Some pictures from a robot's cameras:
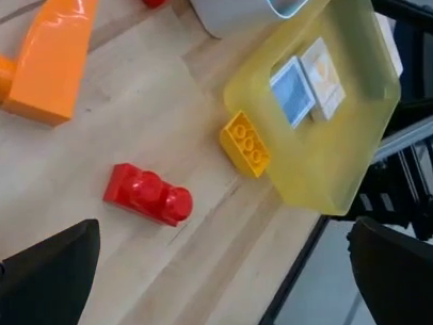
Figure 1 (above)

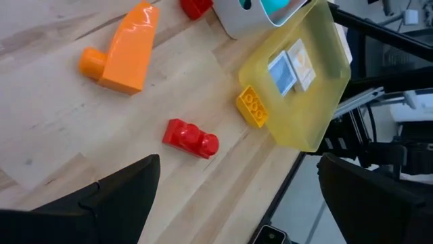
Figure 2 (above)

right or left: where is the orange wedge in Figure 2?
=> left
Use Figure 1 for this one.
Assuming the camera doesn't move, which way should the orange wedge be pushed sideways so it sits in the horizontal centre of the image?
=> right
